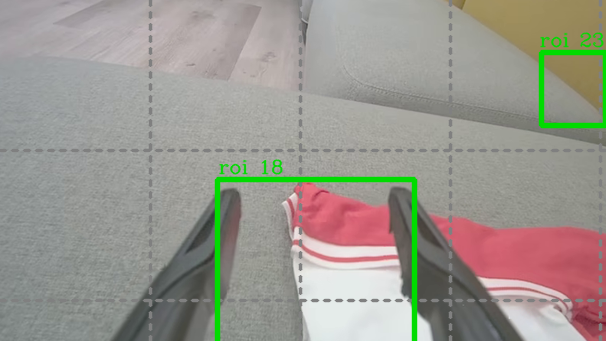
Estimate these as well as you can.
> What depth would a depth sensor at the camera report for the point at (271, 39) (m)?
approx. 1.766 m
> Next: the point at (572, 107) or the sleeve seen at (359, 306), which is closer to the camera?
the sleeve seen at (359, 306)
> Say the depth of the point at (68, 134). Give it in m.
approx. 0.289 m
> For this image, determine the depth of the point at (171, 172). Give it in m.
approx. 0.267 m
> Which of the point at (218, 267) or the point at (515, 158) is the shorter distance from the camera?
the point at (218, 267)
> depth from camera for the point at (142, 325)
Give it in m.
approx. 0.065 m
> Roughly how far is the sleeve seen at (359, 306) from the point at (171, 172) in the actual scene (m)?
approx. 0.159 m
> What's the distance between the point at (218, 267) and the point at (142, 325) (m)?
approx. 0.020 m
